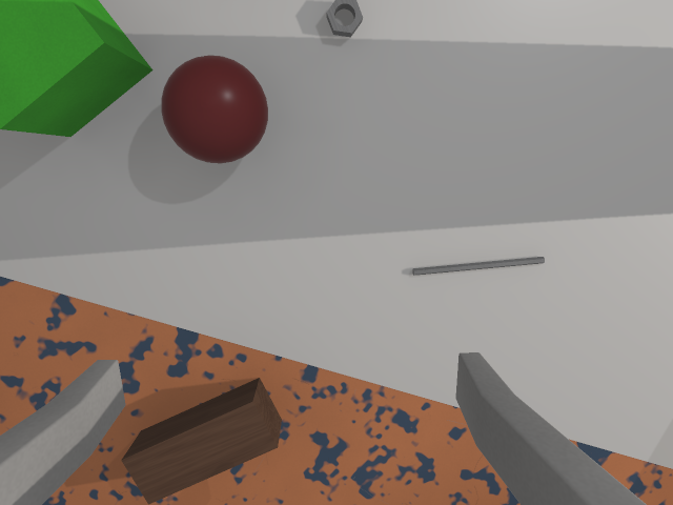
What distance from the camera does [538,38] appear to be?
0.658ft

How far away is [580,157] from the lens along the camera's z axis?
211mm

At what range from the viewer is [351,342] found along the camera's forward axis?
223mm

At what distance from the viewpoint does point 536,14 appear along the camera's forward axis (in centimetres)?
19.9

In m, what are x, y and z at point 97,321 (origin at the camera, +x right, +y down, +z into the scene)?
(-0.110, 0.032, 0.217)

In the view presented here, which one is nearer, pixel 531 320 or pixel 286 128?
pixel 286 128

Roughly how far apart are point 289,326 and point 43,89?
5.21 inches

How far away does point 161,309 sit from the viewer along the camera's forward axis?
21.7 cm

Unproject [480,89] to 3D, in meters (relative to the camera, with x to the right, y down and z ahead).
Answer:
(0.062, -0.070, 0.204)

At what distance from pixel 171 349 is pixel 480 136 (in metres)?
0.170

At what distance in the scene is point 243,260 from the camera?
0.701 feet

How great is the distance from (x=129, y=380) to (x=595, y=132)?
241 mm

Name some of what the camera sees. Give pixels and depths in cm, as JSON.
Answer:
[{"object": "nut", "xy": [344, 5], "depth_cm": 19.2}, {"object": "ball", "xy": [215, 108], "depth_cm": 16.4}, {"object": "block", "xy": [203, 441], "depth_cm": 20.5}]

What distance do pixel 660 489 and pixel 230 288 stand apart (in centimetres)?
24.2

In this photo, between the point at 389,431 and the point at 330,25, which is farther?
the point at 389,431

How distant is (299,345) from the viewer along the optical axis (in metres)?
0.222

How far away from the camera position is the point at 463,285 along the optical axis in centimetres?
22.0

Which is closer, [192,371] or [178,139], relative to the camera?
[178,139]
